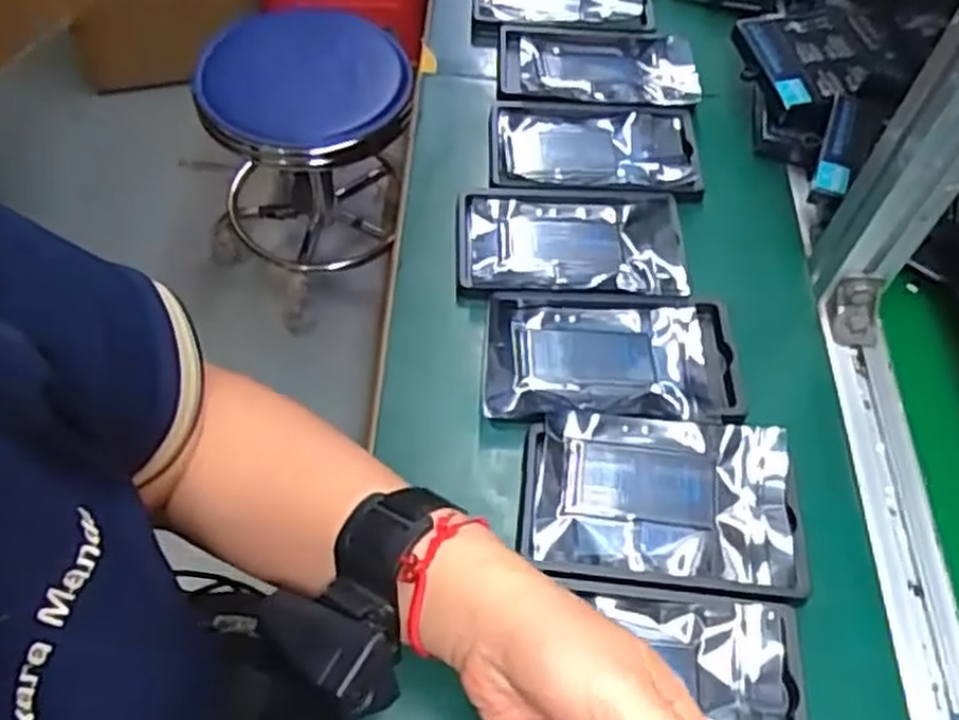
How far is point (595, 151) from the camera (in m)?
0.635
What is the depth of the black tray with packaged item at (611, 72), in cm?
69.5
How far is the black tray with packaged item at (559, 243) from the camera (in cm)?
58.3
